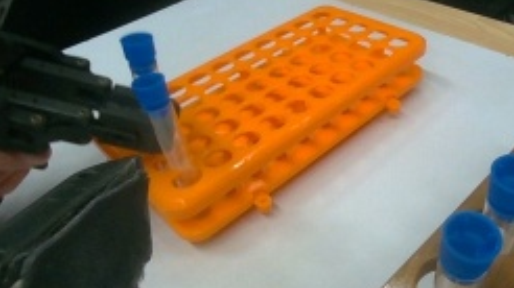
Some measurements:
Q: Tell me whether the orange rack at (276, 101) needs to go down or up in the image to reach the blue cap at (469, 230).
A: down
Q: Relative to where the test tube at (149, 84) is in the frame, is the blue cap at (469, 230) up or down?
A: down
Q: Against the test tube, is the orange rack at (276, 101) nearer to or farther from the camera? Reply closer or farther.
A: farther
